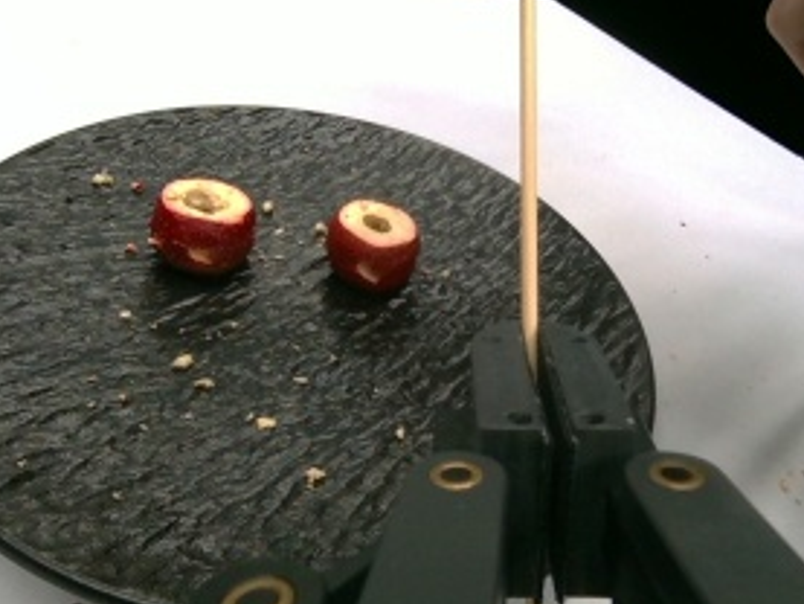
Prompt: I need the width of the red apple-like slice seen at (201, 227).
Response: About 28 mm.

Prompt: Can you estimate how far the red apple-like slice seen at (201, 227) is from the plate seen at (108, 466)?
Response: About 75 mm.

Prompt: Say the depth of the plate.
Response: About 138 mm.

